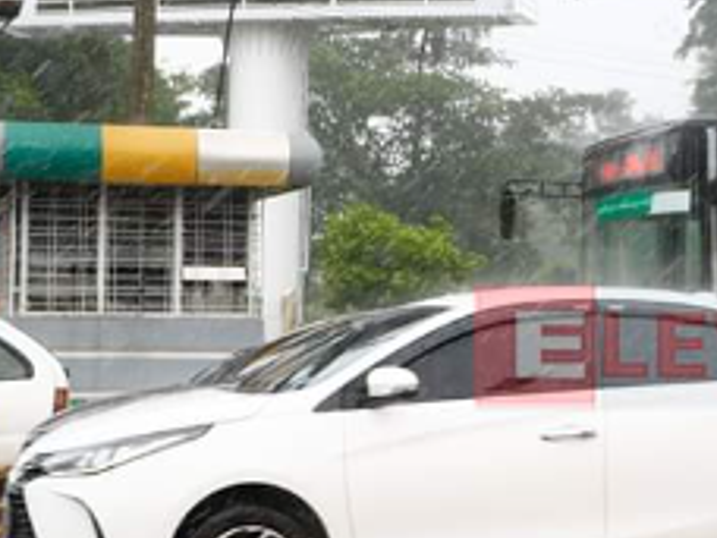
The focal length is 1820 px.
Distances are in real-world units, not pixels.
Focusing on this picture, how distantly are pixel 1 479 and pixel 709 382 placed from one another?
6.13 metres

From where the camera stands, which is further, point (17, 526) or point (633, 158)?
point (633, 158)

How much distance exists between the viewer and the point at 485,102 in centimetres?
5540

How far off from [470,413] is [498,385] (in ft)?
0.70

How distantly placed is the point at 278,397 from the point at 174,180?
9706 mm

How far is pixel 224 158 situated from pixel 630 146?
14.0ft

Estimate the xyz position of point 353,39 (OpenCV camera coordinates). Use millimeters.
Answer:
(-146, -7404, 58801)

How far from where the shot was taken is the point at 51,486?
7817 mm

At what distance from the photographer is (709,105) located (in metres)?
55.4

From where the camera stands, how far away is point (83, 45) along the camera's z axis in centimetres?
4168

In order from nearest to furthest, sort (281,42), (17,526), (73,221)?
(17,526) < (73,221) < (281,42)

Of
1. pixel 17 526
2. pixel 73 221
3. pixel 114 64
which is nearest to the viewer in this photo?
pixel 17 526

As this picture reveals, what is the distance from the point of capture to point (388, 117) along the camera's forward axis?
180 ft

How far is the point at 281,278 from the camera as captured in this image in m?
34.5

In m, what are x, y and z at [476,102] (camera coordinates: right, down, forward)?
(3.58, -5.07, 55.24)

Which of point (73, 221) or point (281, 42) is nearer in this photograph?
point (73, 221)

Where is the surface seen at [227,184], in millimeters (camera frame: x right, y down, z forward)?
(-1242, -817, 17623)

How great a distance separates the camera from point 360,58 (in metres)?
57.0

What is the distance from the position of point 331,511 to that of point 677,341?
72.8 inches

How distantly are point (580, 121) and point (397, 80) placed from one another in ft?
29.4

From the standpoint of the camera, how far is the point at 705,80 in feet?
176

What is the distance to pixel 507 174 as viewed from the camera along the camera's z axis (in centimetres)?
5612
